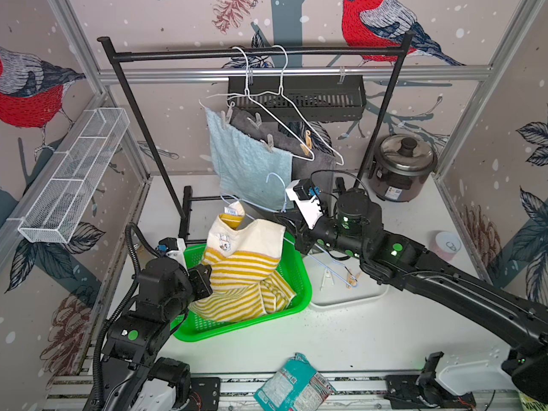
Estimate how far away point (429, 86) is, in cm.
100.0
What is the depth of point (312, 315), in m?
0.88
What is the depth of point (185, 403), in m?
0.72
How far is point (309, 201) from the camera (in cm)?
55.4
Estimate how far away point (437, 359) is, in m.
0.67
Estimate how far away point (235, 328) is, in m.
0.76
